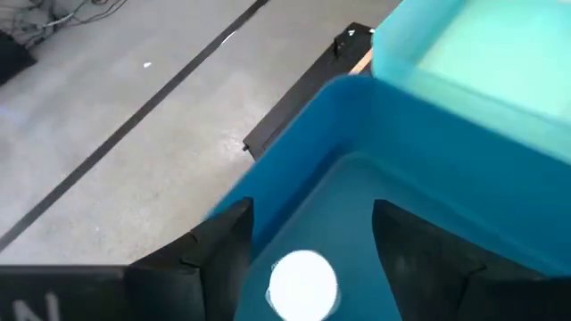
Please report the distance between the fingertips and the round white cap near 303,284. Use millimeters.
That's about 27 millimeters.

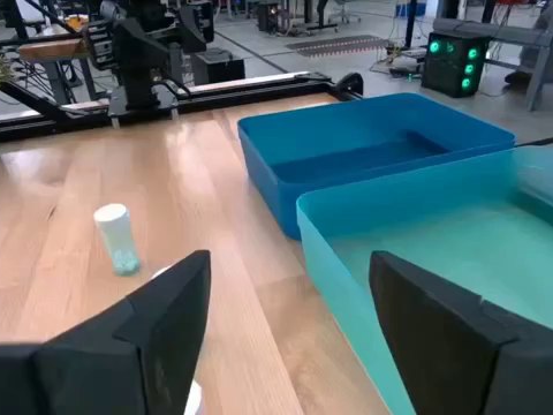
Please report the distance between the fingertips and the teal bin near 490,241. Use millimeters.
That's about 305 millimeters.

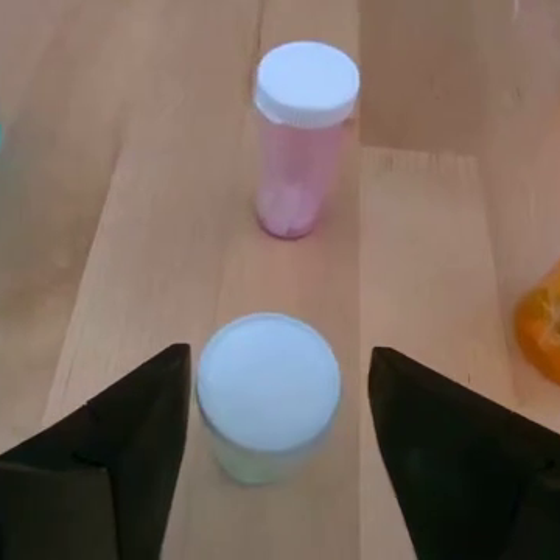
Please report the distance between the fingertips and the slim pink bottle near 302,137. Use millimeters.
That's about 65 millimeters.

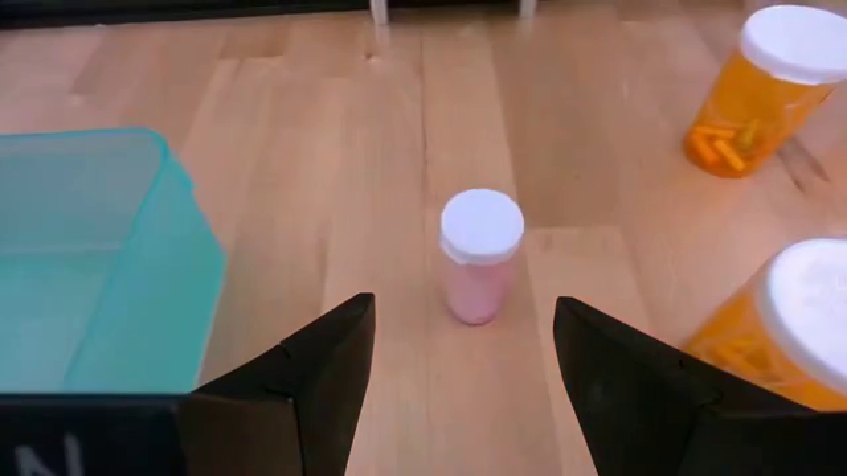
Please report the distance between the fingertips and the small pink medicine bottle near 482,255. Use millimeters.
That's about 32 millimeters.

